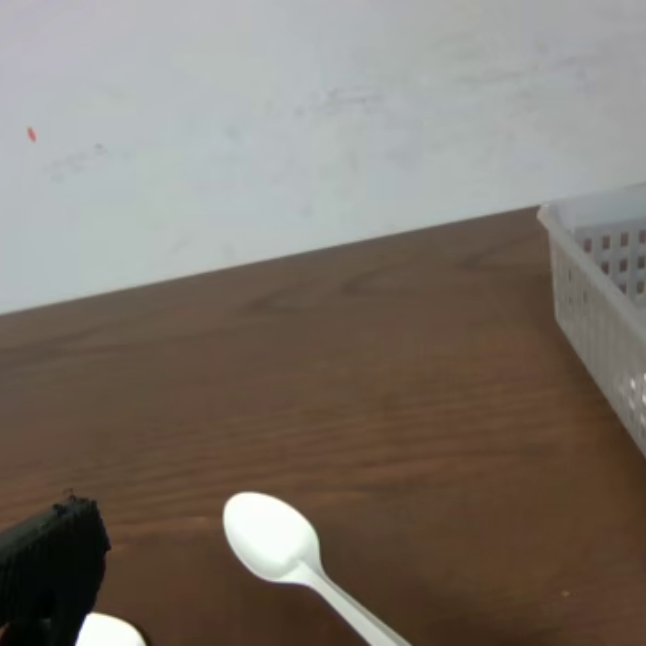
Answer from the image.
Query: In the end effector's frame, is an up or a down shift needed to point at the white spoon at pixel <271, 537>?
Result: down
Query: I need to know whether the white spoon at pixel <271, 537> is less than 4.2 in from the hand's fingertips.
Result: no
